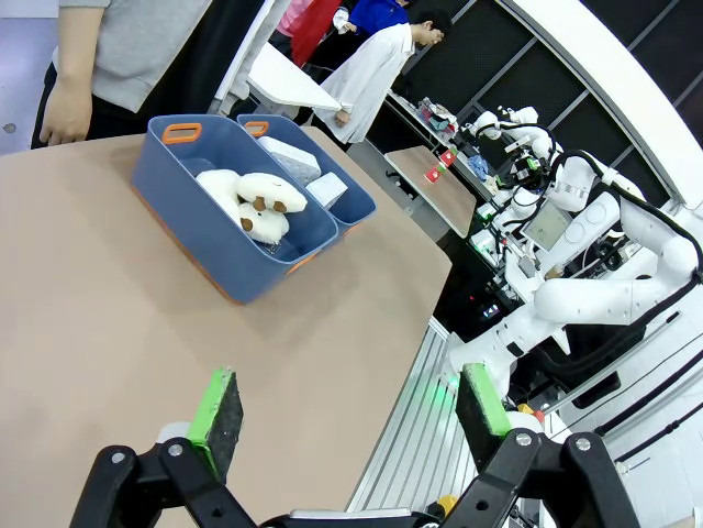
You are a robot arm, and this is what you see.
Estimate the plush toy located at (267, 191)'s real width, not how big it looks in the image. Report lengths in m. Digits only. 0.046
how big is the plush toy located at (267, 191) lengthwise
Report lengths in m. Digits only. 0.097
